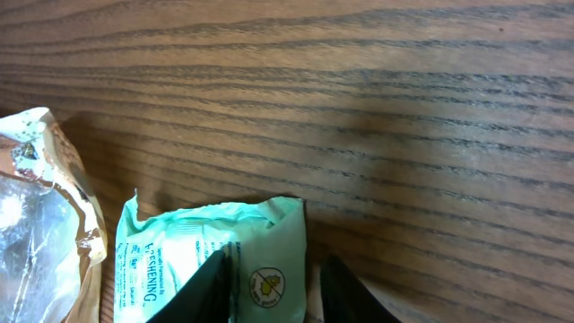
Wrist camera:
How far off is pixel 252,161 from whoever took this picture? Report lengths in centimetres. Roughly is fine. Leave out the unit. 12
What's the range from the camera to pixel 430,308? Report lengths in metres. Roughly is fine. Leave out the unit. 0.10
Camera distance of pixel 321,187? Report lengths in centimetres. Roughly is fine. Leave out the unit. 11
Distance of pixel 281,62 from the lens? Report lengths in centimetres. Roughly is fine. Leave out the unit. 11
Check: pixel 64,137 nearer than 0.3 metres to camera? yes
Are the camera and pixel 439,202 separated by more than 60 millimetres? yes
